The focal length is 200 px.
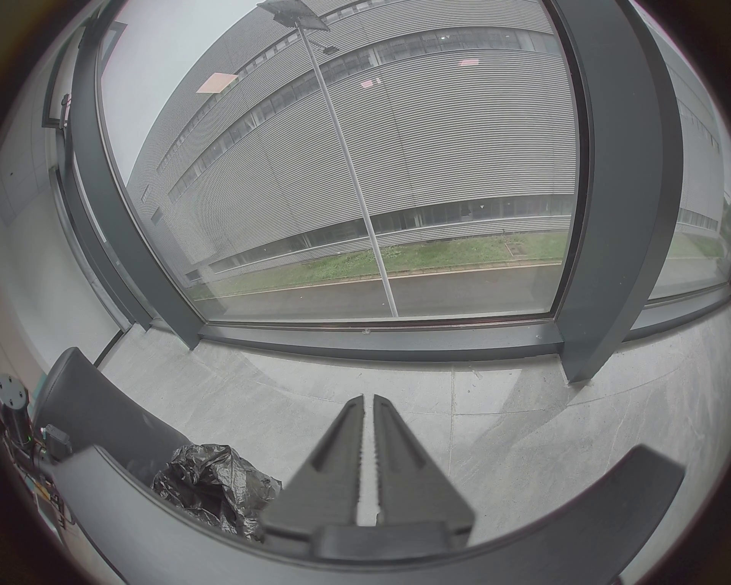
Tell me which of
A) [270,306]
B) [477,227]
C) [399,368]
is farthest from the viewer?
[270,306]

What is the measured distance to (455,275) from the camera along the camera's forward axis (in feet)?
1.230

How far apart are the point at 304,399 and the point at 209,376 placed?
45.8 centimetres

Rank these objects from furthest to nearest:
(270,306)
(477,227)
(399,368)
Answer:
(270,306) → (399,368) → (477,227)

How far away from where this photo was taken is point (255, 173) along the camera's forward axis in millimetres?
346

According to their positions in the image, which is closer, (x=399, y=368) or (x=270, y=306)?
(x=399, y=368)

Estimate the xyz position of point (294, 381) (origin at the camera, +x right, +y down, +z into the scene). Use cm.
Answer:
(-18.9, 23.7, 49.8)

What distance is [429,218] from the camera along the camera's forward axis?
1.059ft

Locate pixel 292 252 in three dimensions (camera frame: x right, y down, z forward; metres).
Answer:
(-0.170, -0.098, 0.453)

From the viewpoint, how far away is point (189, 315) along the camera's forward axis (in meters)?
0.766

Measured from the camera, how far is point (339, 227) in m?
0.382

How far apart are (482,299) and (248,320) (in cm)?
79.2

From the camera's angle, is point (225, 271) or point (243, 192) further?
point (225, 271)

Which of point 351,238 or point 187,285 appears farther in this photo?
point 187,285

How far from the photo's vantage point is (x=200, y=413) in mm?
466

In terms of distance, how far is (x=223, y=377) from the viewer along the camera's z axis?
57.6cm

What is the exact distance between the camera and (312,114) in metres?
0.254

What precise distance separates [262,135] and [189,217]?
403mm

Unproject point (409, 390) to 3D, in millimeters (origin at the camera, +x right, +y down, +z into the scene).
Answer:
(97, 205, 393)

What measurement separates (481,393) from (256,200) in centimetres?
63.0

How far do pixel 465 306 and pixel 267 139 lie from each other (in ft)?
1.746

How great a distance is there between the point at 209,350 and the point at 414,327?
86.2cm

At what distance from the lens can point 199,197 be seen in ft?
1.365
